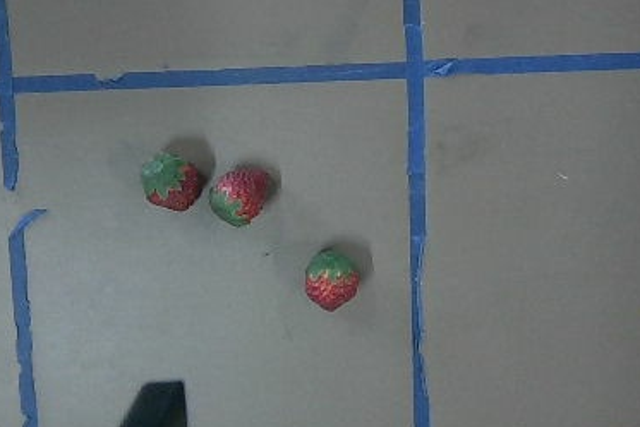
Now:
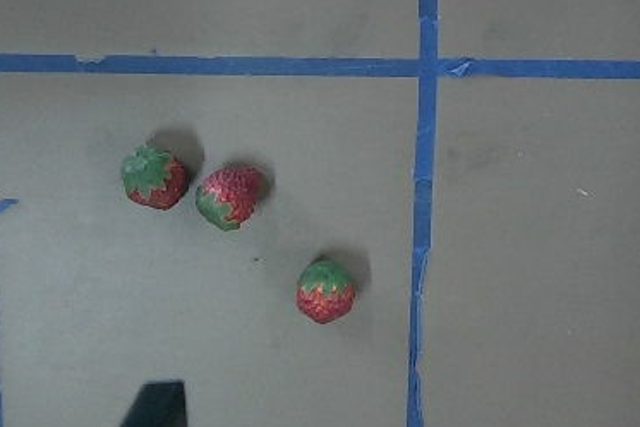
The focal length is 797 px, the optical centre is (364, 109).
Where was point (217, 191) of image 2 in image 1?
[228, 189]
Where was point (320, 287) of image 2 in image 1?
[325, 274]
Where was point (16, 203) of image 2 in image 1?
[45, 212]
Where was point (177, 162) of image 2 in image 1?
[191, 166]
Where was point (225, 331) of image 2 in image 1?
[241, 323]
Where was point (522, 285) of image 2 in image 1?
[513, 266]
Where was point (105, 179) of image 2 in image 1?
[125, 186]
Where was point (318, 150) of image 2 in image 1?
[318, 149]
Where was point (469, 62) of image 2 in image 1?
[452, 62]
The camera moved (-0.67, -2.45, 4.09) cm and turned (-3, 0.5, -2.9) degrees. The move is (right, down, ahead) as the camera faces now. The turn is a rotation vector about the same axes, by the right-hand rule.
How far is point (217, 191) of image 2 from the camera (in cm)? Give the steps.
In image 1: (228, 189)
Lens distortion: small
With the camera's turn undone = (228, 189) rotated by (3, -0.5, 2.9) degrees = (219, 140)
Parallax in y = 140 - 191 = -51 px
Pixels from centre = 140 - 109 = 31 px
Depth = (focal length * move down - pixels from centre * move ahead) / parallax = (797 * (-2.45) - 31 * 4.09) / (-51) = (-1952.65 - 126.79) / (-51) = -2079.44 / (-51) = 40.8 cm
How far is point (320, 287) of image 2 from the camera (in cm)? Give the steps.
In image 1: (325, 274)
Lens distortion: small
With the camera's turn undone = (325, 274) rotated by (3, -0.5, 2.9) degrees = (311, 229)
Parallax in y = 229 - 287 = -58 px
Pixels from centre = 229 - 109 = 120 px
Depth = (focal length * move down - pixels from centre * move ahead) / parallax = (797 * (-2.45) - 120 * 4.09) / (-58) = (-1952.65 - 490.8) / (-58) = -2443.45 / (-58) = 42.1 cm
